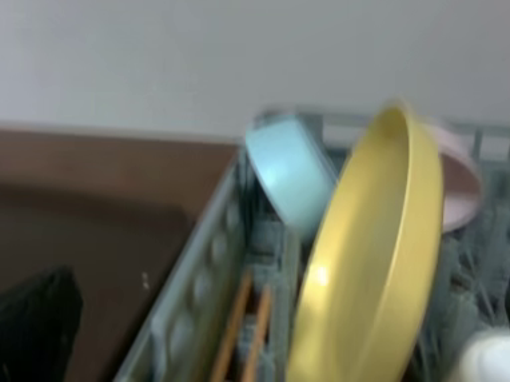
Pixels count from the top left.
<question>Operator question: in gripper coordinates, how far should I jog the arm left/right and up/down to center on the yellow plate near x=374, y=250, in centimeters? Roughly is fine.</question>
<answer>Right: 6 cm; down: 12 cm.</answer>
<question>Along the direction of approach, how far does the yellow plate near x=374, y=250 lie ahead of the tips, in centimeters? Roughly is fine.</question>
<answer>Around 16 cm.</answer>
